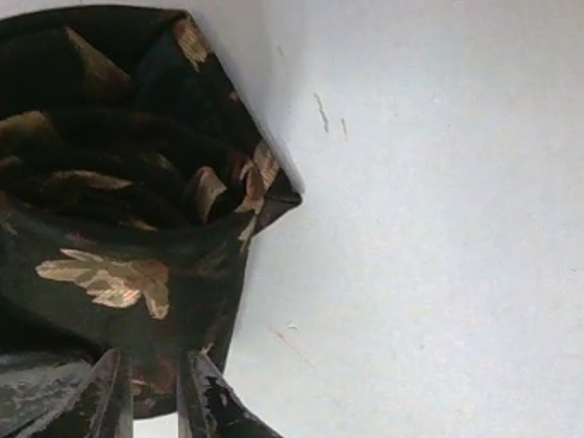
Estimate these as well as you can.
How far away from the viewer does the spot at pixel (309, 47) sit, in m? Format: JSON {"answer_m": 0.179}
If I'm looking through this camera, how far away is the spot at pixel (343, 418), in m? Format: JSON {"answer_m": 0.202}
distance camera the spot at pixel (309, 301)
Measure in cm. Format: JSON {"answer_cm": 19.8}
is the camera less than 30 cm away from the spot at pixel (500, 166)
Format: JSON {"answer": true}
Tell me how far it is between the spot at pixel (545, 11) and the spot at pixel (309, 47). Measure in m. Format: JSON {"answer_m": 0.051}
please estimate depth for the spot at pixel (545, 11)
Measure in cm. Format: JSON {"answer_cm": 15.4}
